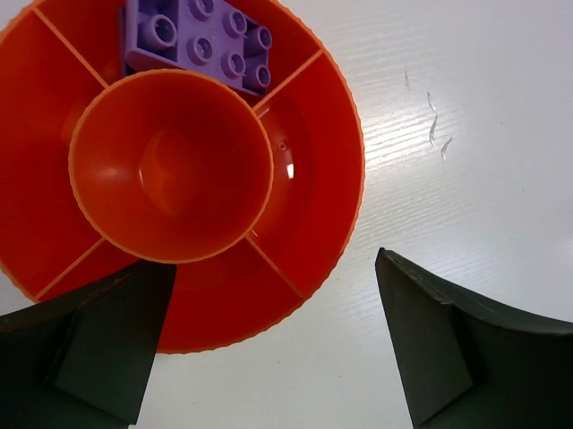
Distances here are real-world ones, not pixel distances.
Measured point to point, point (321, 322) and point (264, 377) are 5.7 cm apart.
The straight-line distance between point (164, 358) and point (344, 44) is 24.4 cm.
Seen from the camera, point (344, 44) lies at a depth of 23.5 cm.
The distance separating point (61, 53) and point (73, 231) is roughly 7.5 cm.
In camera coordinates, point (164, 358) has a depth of 23.4 cm.
